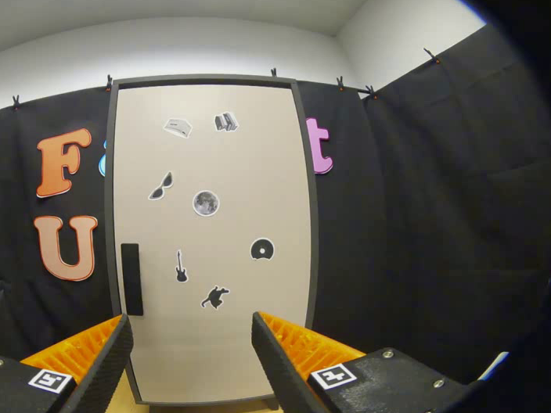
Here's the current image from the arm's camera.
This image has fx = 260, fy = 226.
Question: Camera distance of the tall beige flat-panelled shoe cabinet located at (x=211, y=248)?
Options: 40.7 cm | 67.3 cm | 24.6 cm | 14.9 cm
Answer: 40.7 cm

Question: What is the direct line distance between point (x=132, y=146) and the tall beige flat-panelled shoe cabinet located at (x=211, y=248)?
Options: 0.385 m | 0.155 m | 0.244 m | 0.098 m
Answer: 0.244 m

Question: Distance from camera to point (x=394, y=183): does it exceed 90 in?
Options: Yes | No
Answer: No

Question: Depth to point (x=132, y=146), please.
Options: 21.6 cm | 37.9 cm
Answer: 37.9 cm

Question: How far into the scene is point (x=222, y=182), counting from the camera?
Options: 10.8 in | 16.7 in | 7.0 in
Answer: 16.7 in

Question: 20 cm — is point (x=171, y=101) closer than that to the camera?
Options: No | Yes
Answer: No

